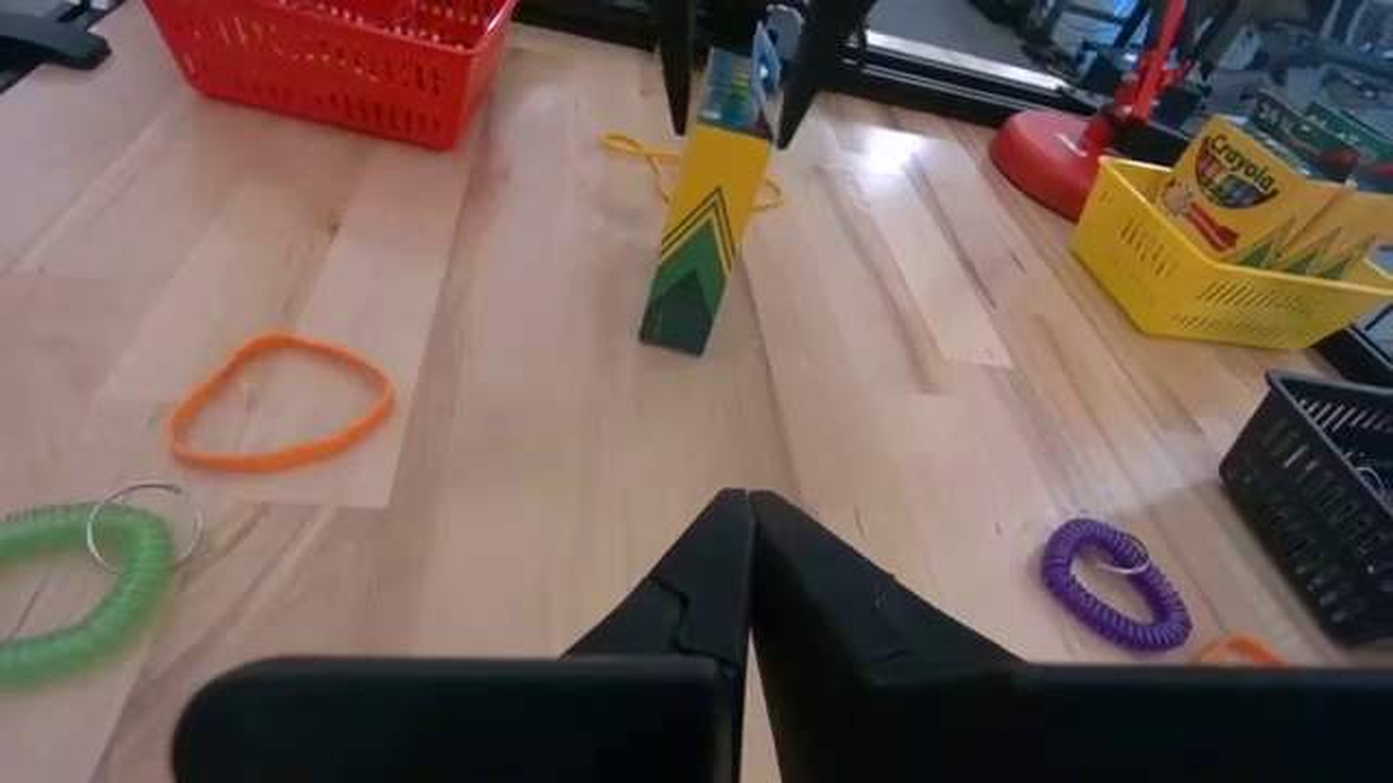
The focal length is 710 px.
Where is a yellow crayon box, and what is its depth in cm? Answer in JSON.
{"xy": [1241, 196], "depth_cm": 37.9}
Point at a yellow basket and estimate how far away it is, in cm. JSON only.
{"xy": [1198, 296], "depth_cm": 37.8}
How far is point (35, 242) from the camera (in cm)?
25.1
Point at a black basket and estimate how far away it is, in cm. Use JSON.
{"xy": [1317, 433], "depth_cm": 27.4}
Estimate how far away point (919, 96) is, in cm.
57.0
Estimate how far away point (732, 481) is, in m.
0.254
